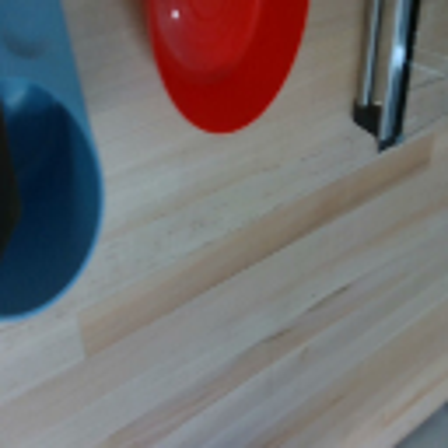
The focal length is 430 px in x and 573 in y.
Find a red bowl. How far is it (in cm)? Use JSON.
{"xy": [222, 64], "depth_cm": 32.3}
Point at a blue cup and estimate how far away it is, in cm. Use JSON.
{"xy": [50, 141], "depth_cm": 29.3}
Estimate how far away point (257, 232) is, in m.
0.405
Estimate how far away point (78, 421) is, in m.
0.382
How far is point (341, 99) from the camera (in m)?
0.396
